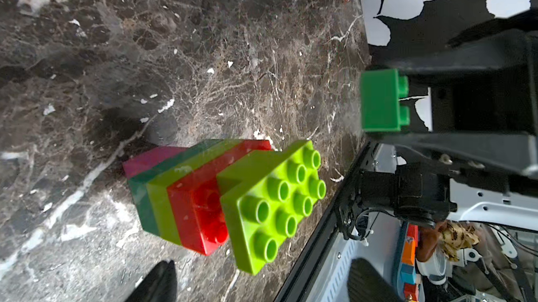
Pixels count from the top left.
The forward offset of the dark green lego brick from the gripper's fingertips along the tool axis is 8 centimeters.
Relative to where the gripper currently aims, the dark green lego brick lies 7 centimeters right and 2 centimeters up.
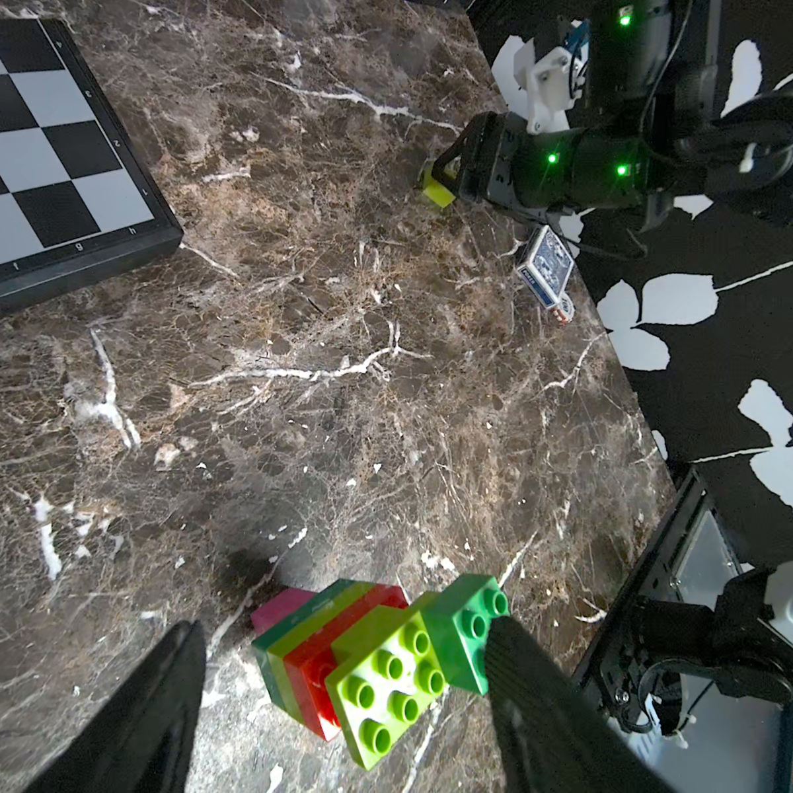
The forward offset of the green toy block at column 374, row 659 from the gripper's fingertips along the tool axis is 5 centimeters.
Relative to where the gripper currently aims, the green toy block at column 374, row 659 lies 1 centimeter right and 8 centimeters down.
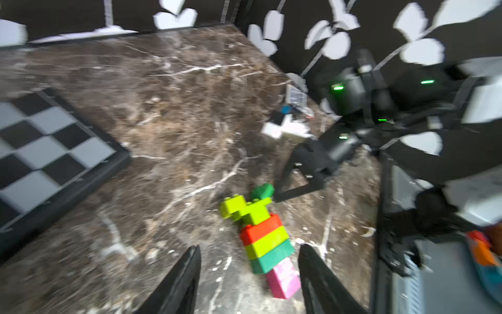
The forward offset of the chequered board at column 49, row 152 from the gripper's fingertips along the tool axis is 12 centimeters.
